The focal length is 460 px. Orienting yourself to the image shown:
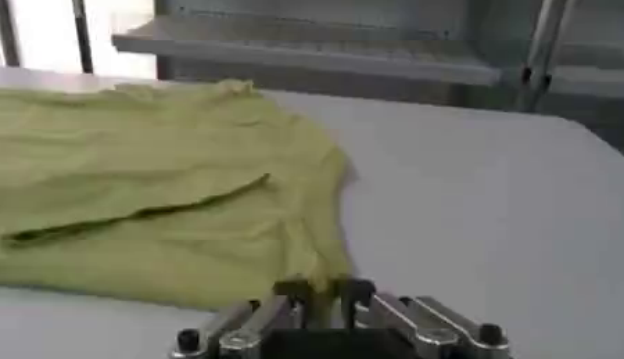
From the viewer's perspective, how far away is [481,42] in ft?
4.082

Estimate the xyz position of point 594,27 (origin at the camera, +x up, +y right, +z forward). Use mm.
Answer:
(438, 812, 1320)

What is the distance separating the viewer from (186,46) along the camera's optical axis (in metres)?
1.063

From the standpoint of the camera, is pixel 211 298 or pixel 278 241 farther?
pixel 278 241

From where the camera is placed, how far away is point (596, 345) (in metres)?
0.217

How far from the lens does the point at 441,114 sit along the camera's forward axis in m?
0.522

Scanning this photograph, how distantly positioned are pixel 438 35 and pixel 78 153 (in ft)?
3.923

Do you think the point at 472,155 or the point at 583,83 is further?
the point at 583,83

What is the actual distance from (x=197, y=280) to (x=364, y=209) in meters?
0.128

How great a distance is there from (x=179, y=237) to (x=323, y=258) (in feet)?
0.281

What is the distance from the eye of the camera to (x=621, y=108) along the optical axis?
4.488 ft

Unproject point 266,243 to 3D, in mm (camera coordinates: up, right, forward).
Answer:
(-38, -27, 270)

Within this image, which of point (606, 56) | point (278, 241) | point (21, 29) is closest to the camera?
point (278, 241)

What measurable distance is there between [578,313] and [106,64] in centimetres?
174.7

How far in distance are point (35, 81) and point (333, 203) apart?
0.412 m

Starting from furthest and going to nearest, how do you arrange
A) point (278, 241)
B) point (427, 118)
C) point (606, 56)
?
point (606, 56) > point (427, 118) > point (278, 241)

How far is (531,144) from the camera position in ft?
1.510

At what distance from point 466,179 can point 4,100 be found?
44.0cm

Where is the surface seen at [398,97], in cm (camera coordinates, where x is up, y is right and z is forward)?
(25.1, 26.7, 142.3)

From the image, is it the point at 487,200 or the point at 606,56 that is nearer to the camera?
the point at 487,200

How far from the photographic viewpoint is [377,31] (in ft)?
4.328

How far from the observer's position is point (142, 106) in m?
0.461

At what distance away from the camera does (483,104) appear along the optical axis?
1.186 meters
